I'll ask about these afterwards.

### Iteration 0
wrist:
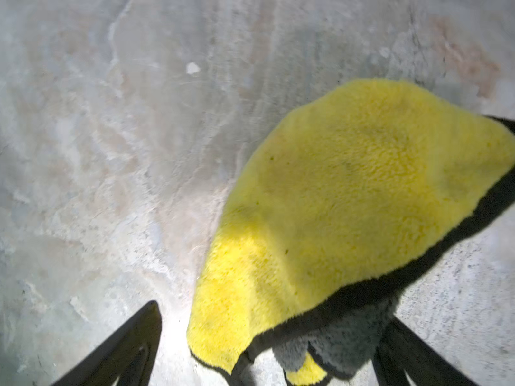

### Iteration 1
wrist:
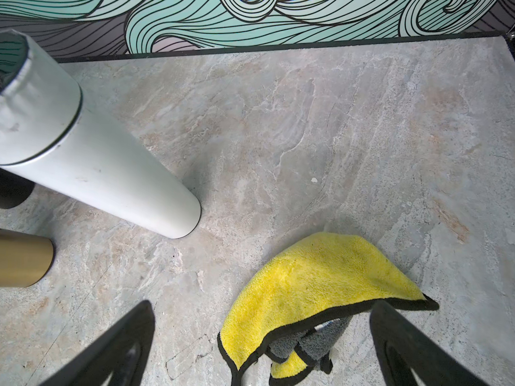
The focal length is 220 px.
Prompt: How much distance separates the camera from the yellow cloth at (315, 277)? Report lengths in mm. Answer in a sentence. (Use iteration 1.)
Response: I'd estimate 208 mm.

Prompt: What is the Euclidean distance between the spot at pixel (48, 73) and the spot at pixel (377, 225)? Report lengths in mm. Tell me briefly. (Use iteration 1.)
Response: Estimated: 327 mm.


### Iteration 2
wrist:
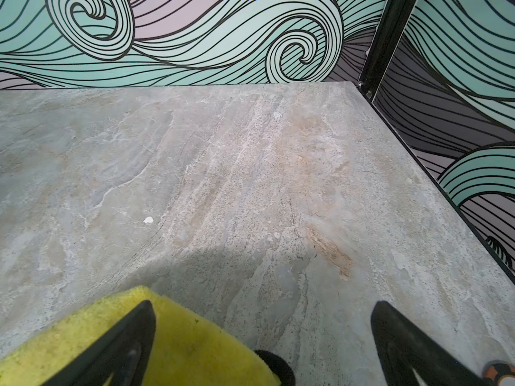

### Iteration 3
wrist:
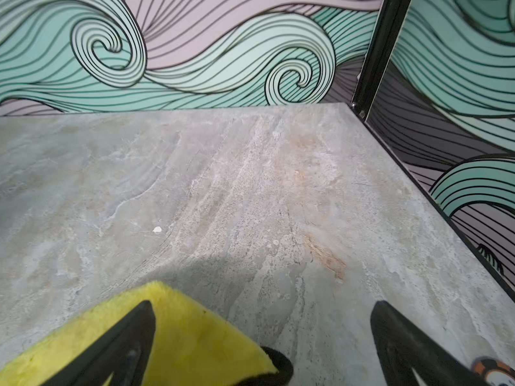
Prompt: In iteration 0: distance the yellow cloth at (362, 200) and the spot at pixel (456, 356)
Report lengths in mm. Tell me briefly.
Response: 163 mm

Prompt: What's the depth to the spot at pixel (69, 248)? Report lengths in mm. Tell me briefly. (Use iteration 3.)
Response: Maybe 204 mm.

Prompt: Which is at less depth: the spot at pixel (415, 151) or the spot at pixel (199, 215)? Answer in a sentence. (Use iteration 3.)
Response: The spot at pixel (199, 215) sits closer.

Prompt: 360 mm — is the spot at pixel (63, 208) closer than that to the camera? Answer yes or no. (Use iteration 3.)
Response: yes

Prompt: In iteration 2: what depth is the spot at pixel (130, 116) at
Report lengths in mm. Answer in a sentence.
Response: That's 303 mm.

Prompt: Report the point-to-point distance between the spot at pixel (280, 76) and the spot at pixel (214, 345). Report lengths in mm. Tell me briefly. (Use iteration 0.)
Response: Around 168 mm.

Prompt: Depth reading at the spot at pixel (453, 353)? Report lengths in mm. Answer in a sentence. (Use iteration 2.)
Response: The camera is 154 mm from the spot at pixel (453, 353).

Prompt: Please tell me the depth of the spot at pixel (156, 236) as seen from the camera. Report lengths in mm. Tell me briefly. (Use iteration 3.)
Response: About 216 mm from the camera.

